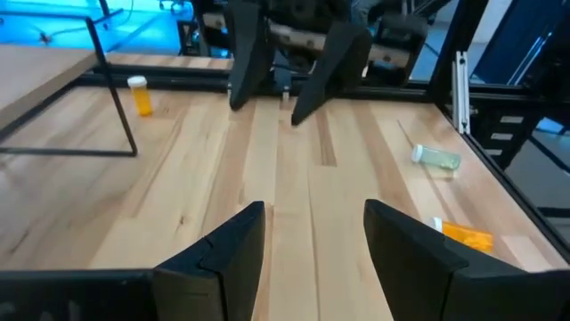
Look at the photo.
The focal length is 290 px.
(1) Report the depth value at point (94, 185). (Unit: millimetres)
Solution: 357
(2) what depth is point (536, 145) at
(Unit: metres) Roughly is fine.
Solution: 2.06
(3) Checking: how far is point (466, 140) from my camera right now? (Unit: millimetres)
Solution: 492
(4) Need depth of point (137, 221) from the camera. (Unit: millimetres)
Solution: 318
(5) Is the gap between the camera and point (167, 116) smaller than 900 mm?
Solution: yep
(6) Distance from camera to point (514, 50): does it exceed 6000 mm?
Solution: nope
